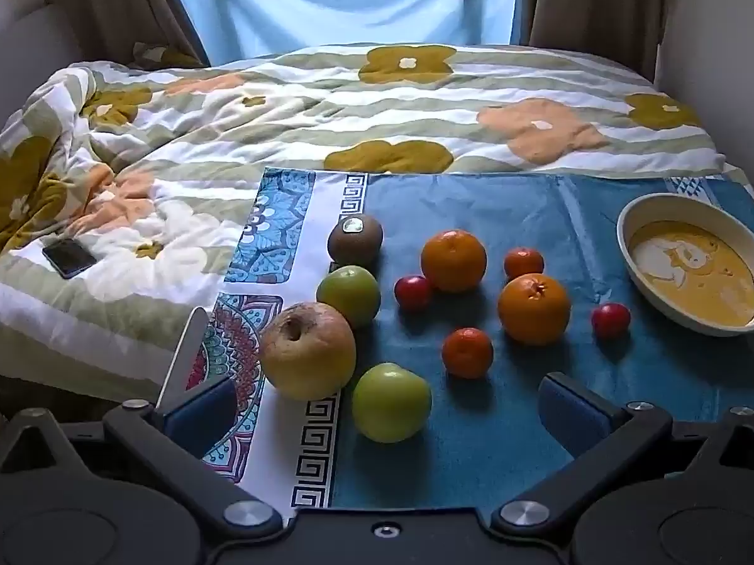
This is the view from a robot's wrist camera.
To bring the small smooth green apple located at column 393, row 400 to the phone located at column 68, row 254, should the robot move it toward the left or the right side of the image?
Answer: left
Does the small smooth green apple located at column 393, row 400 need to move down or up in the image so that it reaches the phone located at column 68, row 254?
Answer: up
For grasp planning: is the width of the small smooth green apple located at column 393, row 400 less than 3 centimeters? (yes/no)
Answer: no
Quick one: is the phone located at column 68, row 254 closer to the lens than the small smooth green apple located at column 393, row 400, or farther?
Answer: farther
